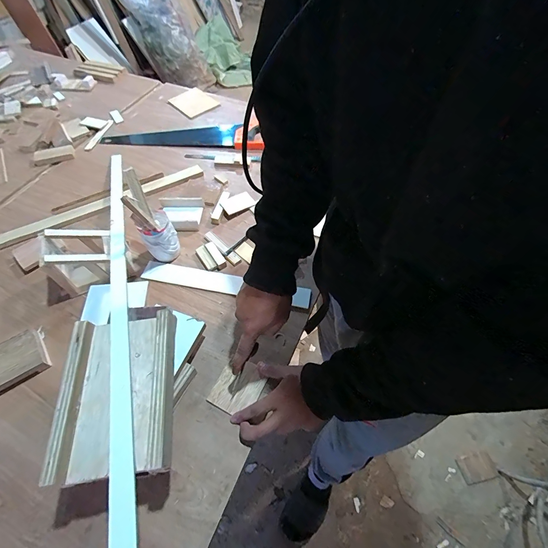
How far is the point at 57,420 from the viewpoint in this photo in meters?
0.368

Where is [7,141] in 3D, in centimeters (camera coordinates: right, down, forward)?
(-76.8, -38.2, 88.0)

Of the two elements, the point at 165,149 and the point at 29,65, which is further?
the point at 29,65

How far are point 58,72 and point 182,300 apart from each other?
1.067 m

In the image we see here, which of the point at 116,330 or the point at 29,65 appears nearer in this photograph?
the point at 116,330

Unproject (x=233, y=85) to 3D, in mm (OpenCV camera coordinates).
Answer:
(-332, -1565, 2532)

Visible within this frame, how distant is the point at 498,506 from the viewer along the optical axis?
1.021 metres

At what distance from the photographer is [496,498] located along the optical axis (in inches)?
40.60

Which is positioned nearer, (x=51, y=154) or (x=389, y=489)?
(x=51, y=154)

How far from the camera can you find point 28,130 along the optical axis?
89.5 cm

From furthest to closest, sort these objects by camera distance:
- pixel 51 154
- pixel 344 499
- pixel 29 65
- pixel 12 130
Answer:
pixel 29 65, pixel 344 499, pixel 12 130, pixel 51 154

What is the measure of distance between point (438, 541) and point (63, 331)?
1239 mm

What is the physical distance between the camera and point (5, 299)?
60.6 cm

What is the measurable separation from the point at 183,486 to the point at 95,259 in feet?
1.322

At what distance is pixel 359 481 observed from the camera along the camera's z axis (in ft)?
3.421

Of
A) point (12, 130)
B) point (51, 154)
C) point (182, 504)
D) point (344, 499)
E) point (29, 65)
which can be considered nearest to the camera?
point (182, 504)

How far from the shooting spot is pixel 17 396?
499 mm

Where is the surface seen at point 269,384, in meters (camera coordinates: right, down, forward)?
(-0.007, 0.181, 0.501)

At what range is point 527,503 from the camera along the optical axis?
1018mm

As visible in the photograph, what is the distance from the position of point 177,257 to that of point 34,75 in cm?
103.2

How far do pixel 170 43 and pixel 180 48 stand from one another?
0.265 ft

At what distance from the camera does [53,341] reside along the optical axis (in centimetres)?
54.9

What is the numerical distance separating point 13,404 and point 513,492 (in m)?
1.452
